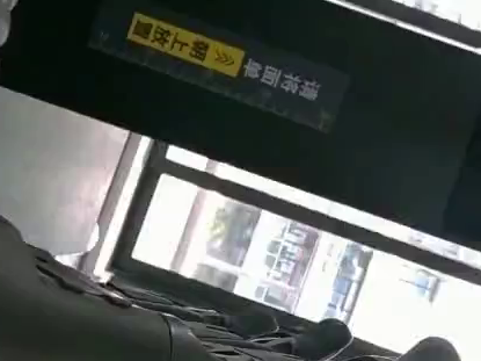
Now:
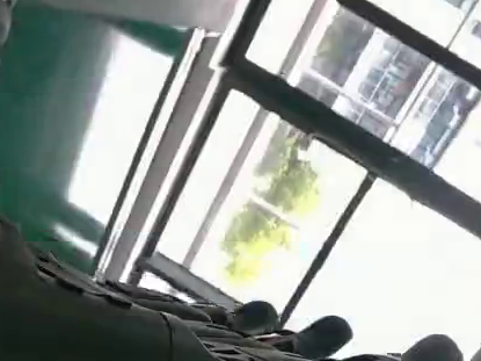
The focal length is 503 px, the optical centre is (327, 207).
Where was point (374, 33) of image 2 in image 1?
[261, 211]
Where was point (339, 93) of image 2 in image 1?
[238, 274]
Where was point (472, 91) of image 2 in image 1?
[363, 247]
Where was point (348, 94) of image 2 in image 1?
[248, 272]
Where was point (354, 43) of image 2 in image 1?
[247, 220]
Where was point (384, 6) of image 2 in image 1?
[264, 187]
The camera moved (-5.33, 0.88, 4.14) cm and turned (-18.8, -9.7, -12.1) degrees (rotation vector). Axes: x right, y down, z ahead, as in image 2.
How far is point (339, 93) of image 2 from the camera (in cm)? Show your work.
Match in image 1: (238, 274)
Lens distortion: small
Corrected for the turn = (238, 274) rotated by (18.8, 9.7, 12.1) degrees = (329, 97)
Disparity in x = 329 - 339 = -10 px
Pixels from centre = 329 - 327 = 2 px
Depth = (focal length × move right - pixels from centre × move ahead) / disparity = (503 × (-5.33) - 2 × 4.14) / (-10) = (-2680.99 - 8.28) / (-10) = -2689.27 / (-10) = 268.9 cm
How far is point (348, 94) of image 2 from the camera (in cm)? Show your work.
Match in image 1: (248, 272)
Lens distortion: small
Corrected for the turn = (248, 272) rotated by (18.8, 9.7, 12.1) degrees = (339, 97)
Disparity in x = 339 - 348 = -9 px, too small to triangulate
Depth ≈ 264.8 cm
